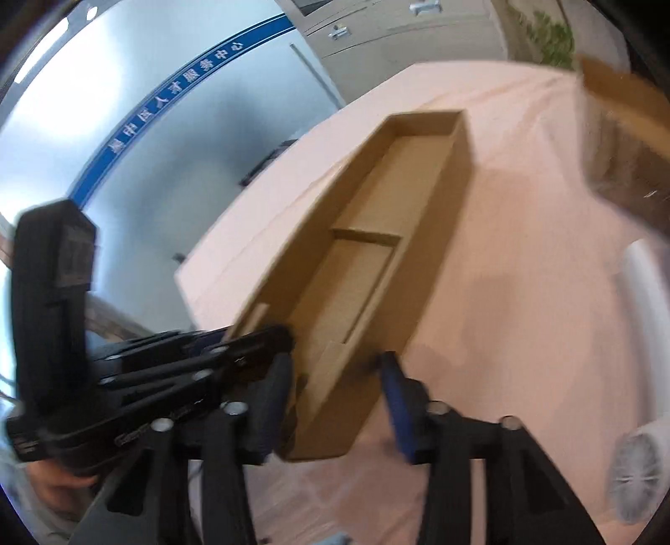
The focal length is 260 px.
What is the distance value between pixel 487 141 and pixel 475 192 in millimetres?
90

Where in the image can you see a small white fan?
[637, 465]

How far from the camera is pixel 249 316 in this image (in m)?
0.138

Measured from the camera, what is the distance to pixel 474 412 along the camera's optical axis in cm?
9.9

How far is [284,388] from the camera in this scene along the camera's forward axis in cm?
8.4

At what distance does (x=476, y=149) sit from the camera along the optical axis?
196 mm

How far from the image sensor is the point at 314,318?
0.151 meters

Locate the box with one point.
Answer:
(377,235)

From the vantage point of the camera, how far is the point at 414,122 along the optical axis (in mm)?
188

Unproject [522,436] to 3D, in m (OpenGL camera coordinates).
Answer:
(0.054, -0.042, -0.049)

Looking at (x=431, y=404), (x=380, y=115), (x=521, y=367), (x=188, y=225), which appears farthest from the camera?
(x=188, y=225)

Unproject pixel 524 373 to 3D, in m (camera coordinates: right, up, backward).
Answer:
(0.092, -0.042, -0.094)

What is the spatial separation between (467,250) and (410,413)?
119 mm

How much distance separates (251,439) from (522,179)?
23.6cm

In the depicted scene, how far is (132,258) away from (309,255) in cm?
116.0

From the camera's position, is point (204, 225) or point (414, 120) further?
point (204, 225)

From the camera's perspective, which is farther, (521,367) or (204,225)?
(204,225)

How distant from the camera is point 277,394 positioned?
0.260 feet

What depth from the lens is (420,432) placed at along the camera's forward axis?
62mm
